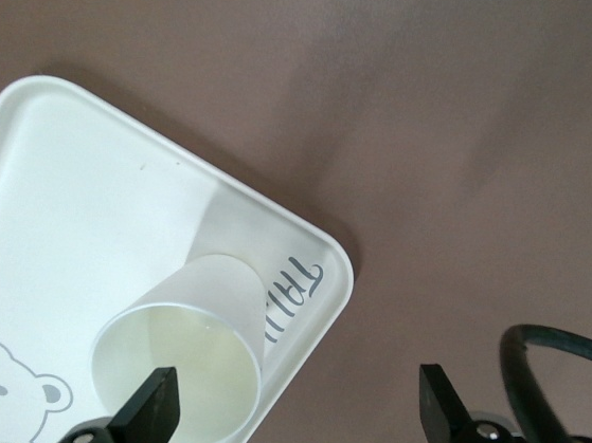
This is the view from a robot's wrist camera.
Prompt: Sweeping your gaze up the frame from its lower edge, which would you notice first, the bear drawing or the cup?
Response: The bear drawing

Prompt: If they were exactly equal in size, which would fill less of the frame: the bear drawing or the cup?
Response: The bear drawing

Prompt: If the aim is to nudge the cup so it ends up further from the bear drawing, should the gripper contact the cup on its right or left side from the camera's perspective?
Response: Left

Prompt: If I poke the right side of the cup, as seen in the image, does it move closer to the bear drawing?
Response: Yes

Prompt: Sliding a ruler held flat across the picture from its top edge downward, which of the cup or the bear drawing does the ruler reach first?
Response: The cup

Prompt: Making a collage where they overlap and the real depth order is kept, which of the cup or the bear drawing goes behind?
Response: The bear drawing

